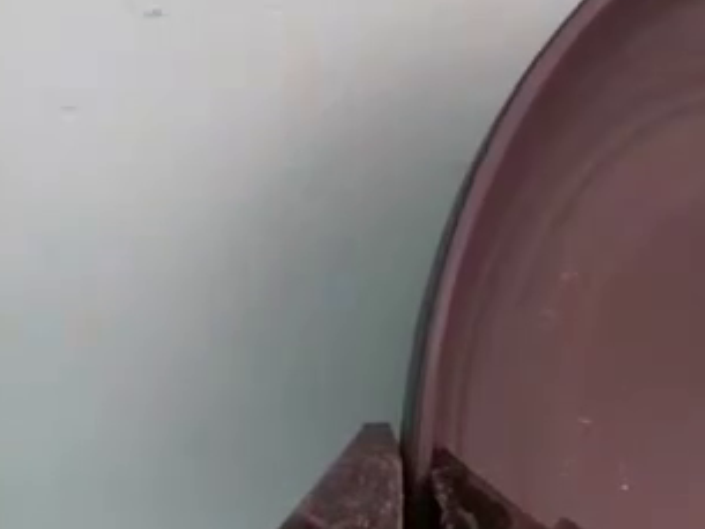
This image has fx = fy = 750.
(1) Can you tell if point (17, 121) is more than 7 centimeters away from the camera?
Solution: Yes
(2) How long would a straight line from point (384, 308) to point (17, 121) be?
Solution: About 7.5 centimeters apart.
(3) From where this photo was taken, how far away is point (220, 326)?
Solution: 13.7 centimeters from the camera.
(4) ok so point (146, 458) and point (384, 308), which one is further away from the camera in this shot
Solution: It would be point (384, 308).
